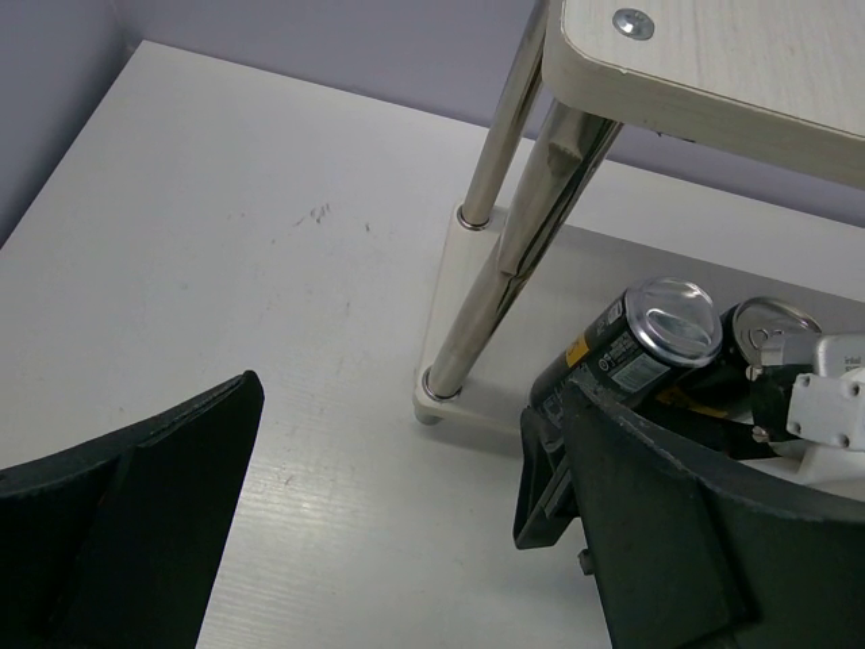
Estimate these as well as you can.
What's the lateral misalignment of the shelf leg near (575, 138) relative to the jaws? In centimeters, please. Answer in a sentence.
The off-center distance of the shelf leg near (575, 138) from the gripper centerline is 5.1 centimeters right.
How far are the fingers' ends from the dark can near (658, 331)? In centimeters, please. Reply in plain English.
Straight-line range from the fingertips to the dark can near (658, 331): 16.9 centimeters.
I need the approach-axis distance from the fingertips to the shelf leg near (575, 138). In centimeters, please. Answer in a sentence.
Measured along the approach axis, the fingertips are short of the shelf leg near (575, 138) by 7.1 centimeters.
